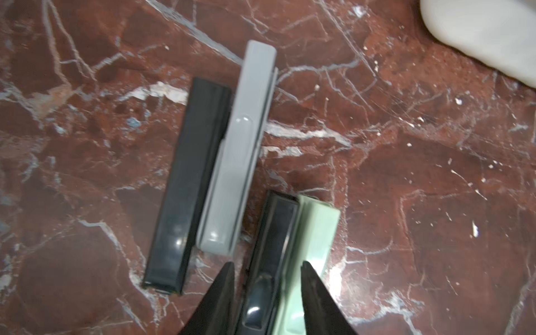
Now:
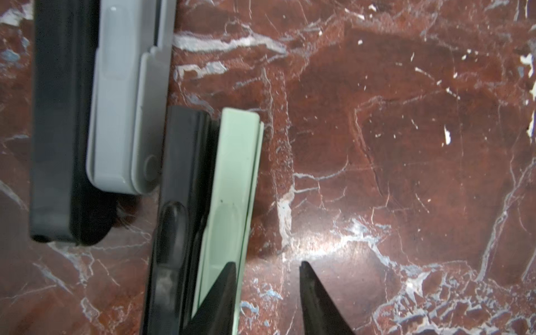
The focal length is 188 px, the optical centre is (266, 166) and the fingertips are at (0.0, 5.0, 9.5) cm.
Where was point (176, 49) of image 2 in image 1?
[264, 133]
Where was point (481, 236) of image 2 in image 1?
[500, 322]
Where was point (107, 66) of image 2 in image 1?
[229, 158]
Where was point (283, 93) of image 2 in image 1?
[344, 178]
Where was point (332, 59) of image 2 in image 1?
[386, 155]
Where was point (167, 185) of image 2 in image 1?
[261, 259]
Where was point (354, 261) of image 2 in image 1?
[390, 331]
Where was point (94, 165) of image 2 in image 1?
[204, 230]
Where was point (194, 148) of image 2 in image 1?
[288, 232]
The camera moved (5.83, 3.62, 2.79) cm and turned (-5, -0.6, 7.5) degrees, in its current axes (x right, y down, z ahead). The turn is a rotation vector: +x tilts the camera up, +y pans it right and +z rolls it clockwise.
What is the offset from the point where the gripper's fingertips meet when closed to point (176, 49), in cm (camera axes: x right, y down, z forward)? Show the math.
In image 1: (264, 133)
Lens distortion: small
Corrected for the turn = (264, 133) rotated by (5, 0.6, -7.5) degrees = (260, 116)
Shift in x = 260 - 176 = 84 px
Pixels from centre = 260 - 266 = -6 px
Depth = (focal length * move right - pixels from centre * move ahead) / shift = (188 * 5.83 - (-6) * 2.79) / 84 = (1096.04 - (-16.74)) / 84 = 1112.78 / 84 = 13.2 cm
Right of the camera: about -6.4 cm
Down from the camera: about -7.7 cm
From the fingertips = (right, down, depth) - fingertips = (-6.4, -7.7, 13.2) - (0.0, 5.0, 9.5) = (-6.4, -12.7, 3.7) cm
Is that point where the fingertips would close? no
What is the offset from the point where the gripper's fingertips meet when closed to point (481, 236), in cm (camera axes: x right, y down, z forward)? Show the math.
In image 1: (500, 322)
Lens distortion: small, but non-square pixels can throw off triangulation
Estimated depth: about 15.2 cm
Right of the camera: about 17.5 cm
Down from the camera: about 5.4 cm
From the fingertips = (right, down, depth) - fingertips = (17.5, 5.4, 15.2) - (0.0, 5.0, 9.5) = (17.5, 0.4, 5.7) cm
Is that point where the fingertips would close? no
